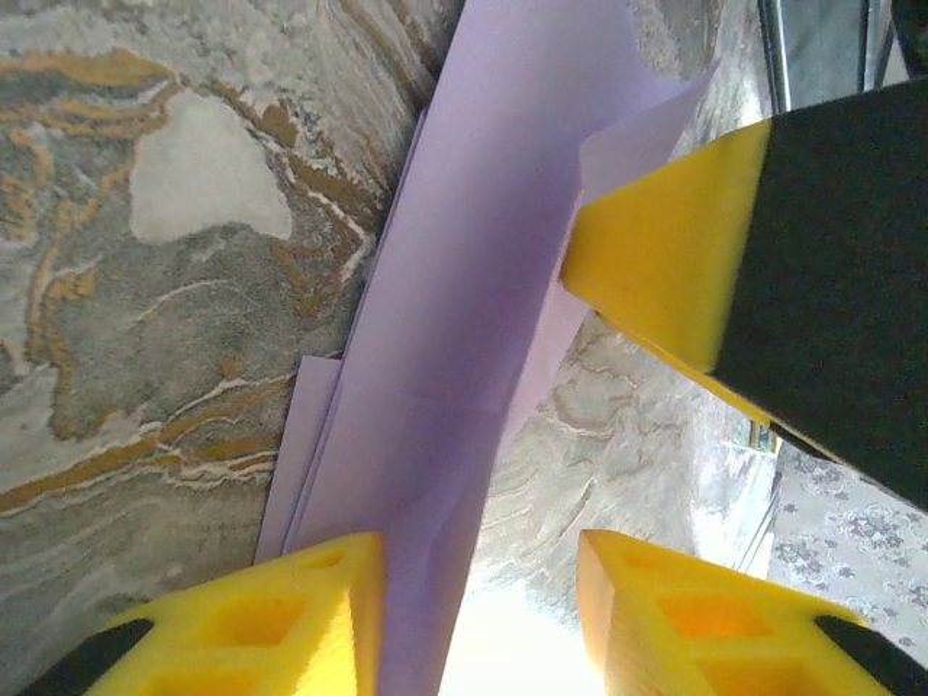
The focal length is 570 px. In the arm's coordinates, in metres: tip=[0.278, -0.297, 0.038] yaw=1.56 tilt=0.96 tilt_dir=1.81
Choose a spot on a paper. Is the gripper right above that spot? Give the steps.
Paper: at (548, 115)
Going straight down, the gripper lands at: (386, 522)
Error right in the image ≈ 0.049 m
Error up in the image ≈ 0.076 m
Image right, in the arm's axes = (cos(yaw), sin(yaw)) = (cos(1.56), sin(1.56)) = (0.011, 1.000)
Image up, in the arm's axes = (-sin(yaw), cos(yaw)) = (-1.000, 0.011)
Move = error right * image right + error up * image up = 0.049 * (0.011, 1.000) + 0.076 * (-1.000, 0.011) = (-0.075, 0.050) m
Target = tip + move = (0.278, -0.297) + (-0.075, 0.050) = (0.203, -0.247) m
Length of the move = sqrt((-0.075)^2 + 0.050^2) = 0.090 m
Lined up (within 0.02 m)? 0.090 >= 0.02, so no
